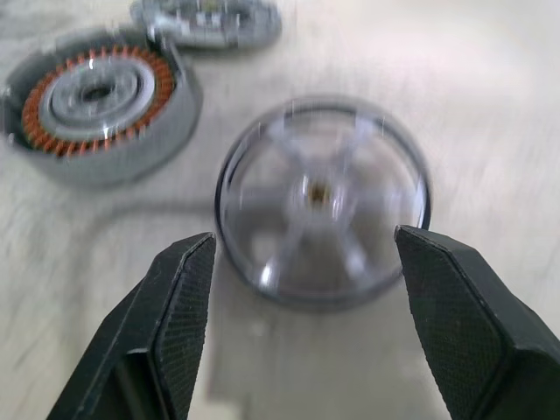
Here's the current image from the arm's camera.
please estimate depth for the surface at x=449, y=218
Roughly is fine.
14 cm.

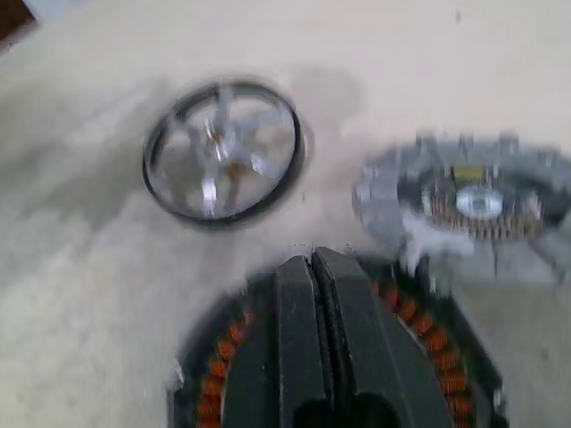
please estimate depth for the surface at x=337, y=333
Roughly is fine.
7 cm.

